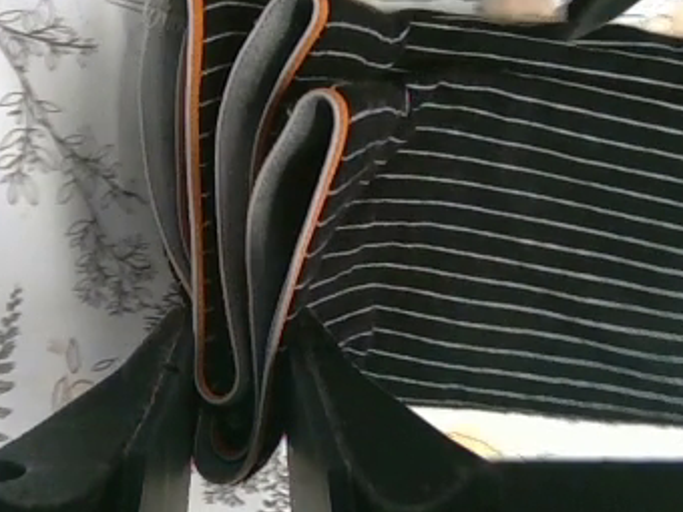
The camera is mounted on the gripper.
Tell me the sideways distance I'd have to cover to line up with the striped cloth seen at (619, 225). Reply in plain English. Seen from the wrist camera, the striped cloth is offset from the fingertips by 8.5cm to the right.
What's the depth to the striped cloth? Reply in plain English. The striped cloth has a depth from the camera of 17.6cm.
